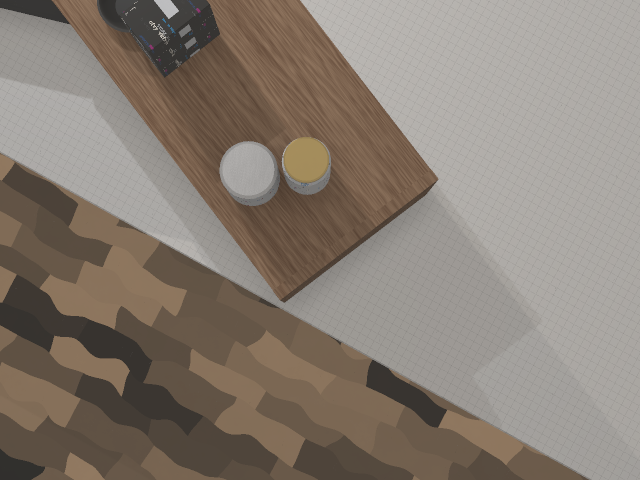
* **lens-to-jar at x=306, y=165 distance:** 1.7 m
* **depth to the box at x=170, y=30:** 1.7 m
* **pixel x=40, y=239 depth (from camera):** 2.9 m
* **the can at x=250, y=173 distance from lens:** 1.7 m
